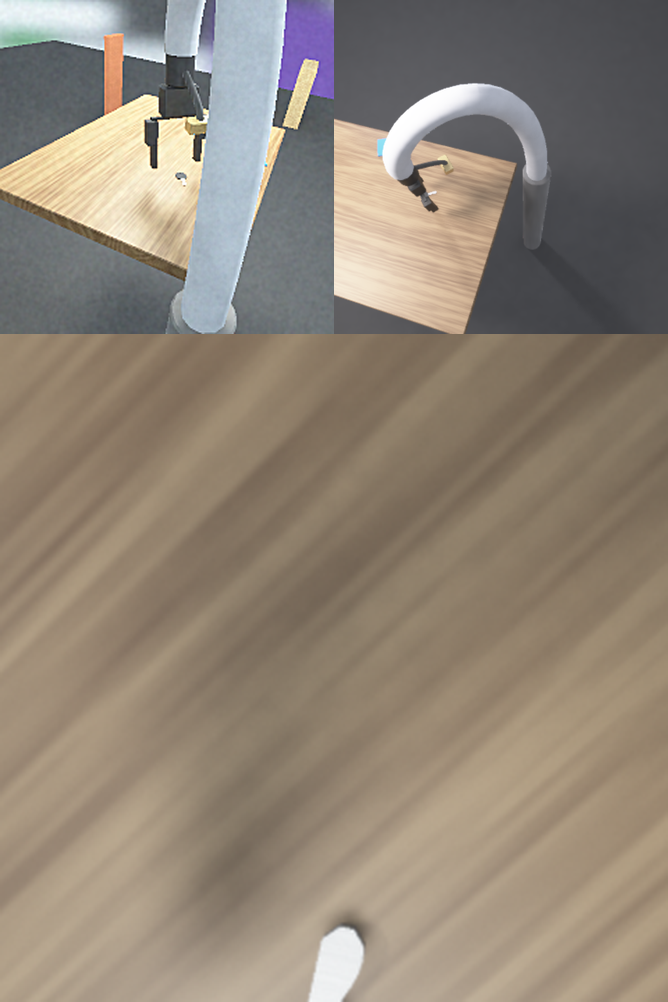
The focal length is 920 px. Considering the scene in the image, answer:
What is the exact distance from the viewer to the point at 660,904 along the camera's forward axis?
0.524 feet

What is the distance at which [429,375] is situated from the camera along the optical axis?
16.1cm

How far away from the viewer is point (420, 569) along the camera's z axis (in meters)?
0.163

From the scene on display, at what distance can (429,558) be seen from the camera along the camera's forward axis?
0.534 ft

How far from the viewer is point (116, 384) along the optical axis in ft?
0.556

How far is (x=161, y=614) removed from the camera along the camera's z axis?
171 mm

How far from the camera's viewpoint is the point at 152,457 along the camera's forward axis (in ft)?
0.555

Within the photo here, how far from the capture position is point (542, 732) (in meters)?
0.161

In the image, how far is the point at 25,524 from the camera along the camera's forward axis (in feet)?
0.569
